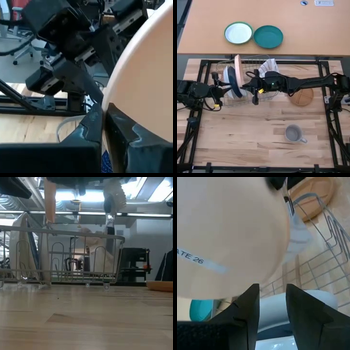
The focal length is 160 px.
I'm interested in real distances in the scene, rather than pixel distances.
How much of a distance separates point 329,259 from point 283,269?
0.453 ft

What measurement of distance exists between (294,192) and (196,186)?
0.614 m

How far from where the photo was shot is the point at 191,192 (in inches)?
3.73

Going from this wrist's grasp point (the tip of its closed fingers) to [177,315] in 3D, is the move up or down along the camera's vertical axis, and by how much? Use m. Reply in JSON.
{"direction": "down", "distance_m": 0.285}

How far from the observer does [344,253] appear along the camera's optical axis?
1.216 ft

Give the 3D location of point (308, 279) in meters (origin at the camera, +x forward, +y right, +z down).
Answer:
(0.403, 0.113, 0.040)

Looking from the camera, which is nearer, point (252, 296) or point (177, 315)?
point (252, 296)

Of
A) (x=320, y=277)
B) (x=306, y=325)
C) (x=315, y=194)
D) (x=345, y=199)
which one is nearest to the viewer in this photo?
(x=306, y=325)

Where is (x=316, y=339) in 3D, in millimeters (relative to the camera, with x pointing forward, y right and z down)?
(63, 21, 31)

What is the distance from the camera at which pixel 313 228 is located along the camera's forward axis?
474 millimetres

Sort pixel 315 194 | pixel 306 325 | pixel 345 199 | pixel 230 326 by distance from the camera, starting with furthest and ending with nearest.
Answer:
pixel 315 194, pixel 345 199, pixel 306 325, pixel 230 326

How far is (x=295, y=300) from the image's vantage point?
0.084 m

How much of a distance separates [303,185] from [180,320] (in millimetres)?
885

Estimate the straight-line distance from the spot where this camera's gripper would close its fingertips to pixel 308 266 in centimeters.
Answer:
33.3

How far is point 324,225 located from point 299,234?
0.146 metres

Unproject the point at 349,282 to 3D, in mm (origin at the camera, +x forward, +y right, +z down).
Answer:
(332, 178, 41)

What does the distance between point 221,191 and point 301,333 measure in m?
0.095

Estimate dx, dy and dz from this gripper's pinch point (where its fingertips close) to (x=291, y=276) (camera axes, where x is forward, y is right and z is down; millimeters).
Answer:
(336, 74, 17)

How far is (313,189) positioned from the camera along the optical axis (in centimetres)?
56.1

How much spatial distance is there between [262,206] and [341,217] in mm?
386

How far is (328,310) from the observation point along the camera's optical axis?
69 millimetres

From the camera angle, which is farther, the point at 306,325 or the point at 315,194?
the point at 315,194

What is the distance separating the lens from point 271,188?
10.6 centimetres

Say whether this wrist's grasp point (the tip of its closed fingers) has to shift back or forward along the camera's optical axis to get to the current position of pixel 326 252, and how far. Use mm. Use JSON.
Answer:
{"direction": "forward", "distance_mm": 295}

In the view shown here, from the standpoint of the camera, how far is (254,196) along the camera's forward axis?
10.4cm

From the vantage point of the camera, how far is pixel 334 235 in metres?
0.413

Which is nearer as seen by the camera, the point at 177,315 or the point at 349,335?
the point at 349,335
